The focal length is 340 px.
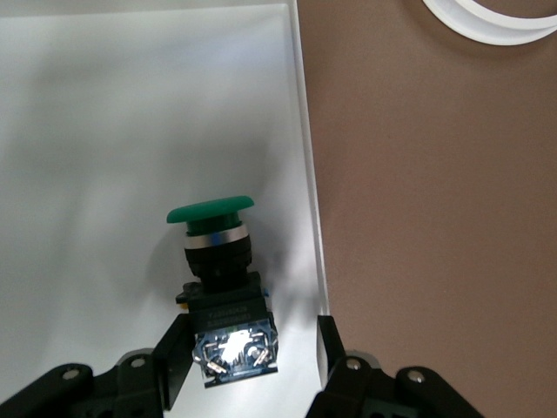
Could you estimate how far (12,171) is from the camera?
0.169 m

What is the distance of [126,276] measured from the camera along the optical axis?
17.5cm

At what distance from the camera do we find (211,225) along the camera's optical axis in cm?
15.1

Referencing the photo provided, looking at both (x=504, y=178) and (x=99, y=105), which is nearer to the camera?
(x=99, y=105)

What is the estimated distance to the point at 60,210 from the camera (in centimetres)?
17.2

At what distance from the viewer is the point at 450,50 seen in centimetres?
26.0

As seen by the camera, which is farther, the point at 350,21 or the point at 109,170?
the point at 350,21

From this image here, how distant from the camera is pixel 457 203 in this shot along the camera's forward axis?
262mm

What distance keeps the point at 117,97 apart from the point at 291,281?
5.23 inches

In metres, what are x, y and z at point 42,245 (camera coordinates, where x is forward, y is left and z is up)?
(0.171, 0.122, -0.018)

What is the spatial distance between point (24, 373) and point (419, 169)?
27.8 centimetres

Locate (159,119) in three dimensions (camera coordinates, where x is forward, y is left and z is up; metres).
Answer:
(0.177, 0.064, 0.048)

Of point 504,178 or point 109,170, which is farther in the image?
point 504,178

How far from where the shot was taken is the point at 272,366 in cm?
15.2

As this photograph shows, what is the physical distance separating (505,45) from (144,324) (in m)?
0.325

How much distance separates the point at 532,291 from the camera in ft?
0.878

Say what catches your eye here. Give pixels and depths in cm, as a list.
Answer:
- green-capped button [222, 279]: 15.1 cm
- drawer floor [105, 131]: 17.5 cm

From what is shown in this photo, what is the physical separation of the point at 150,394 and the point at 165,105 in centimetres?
13.8
